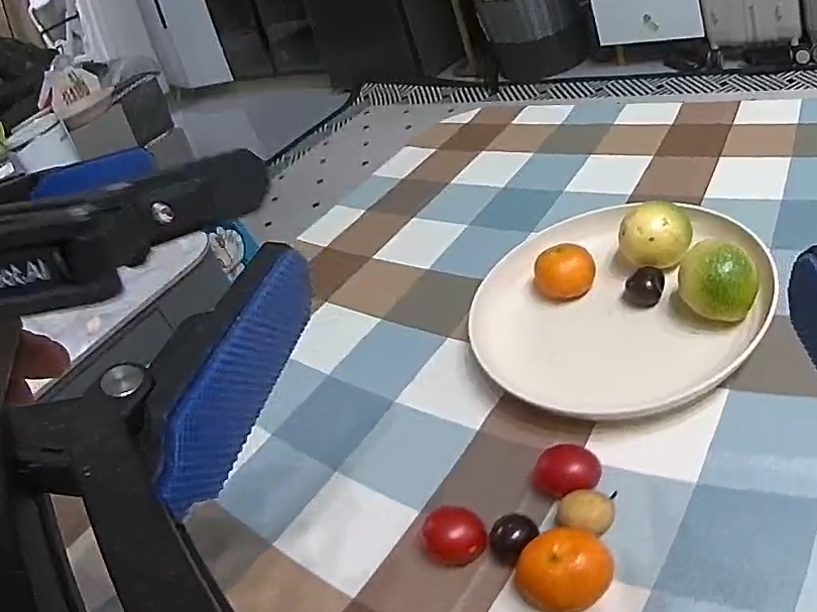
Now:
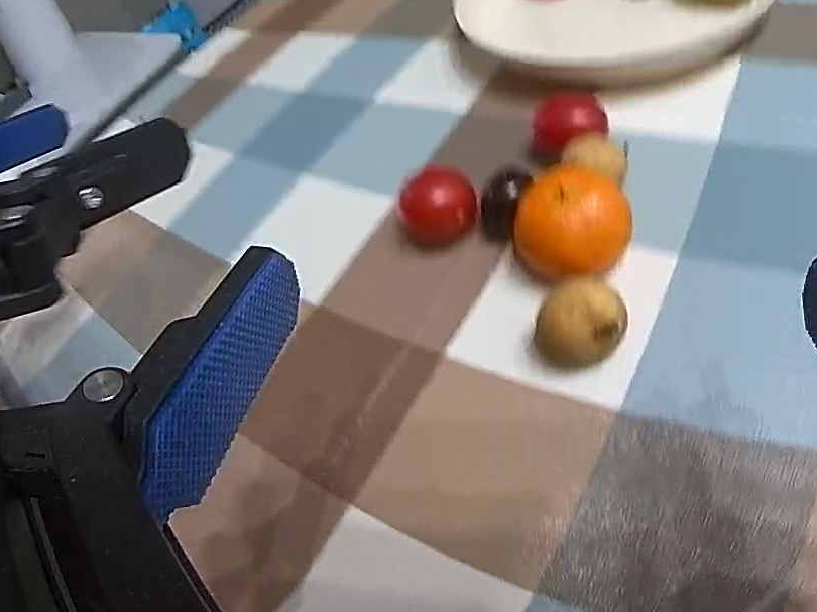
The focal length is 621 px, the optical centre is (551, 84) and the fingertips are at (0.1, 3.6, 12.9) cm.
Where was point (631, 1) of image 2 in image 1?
[633, 316]
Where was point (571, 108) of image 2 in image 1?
[569, 459]
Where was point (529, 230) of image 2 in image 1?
[528, 577]
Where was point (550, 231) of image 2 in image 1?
[544, 582]
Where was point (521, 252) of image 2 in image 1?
[522, 588]
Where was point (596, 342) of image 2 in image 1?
out of view
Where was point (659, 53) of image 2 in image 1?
[651, 401]
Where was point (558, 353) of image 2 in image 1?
out of view
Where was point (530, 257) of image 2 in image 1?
[528, 594]
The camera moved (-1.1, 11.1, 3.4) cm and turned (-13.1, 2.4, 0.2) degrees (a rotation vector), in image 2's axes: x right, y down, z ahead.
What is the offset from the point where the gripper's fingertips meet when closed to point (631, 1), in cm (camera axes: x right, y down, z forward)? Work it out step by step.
In image 1: (633, 316)
Lens distortion: too large to triangulate
Estimated depth ~ 37.7 cm
Right of the camera = (x - centre x) * depth / focal length = (631 - 551) * 37.7 / 621 = 4.9 cm
Down from the camera = (y - centre y) * depth / focal length = (1 - 84) * 37.7 / 621 = -5.0 cm
Offset = (right, down, depth) - fingertips = (4.9, -5.0, 37.7) - (0.1, 3.6, 12.9) = (4.8, -8.6, 24.8) cm
Would closing now pinch that exact spot? no
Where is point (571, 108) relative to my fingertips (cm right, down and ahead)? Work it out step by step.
In image 1: (569, 459)
Lens distortion: too large to triangulate
Estimated depth ~ 26.7 cm
Right of the camera = (x - centre x) * depth / focal length = (571 - 551) * 26.7 / 621 = 0.9 cm
Down from the camera = (y - centre y) * depth / focal length = (108 - 84) * 26.7 / 621 = 1.0 cm
Offset = (right, down, depth) - fingertips = (0.9, 1.0, 26.7) - (0.1, 3.6, 12.9) = (0.8, -2.6, 13.8) cm
Would closing now pinch that exact spot? no
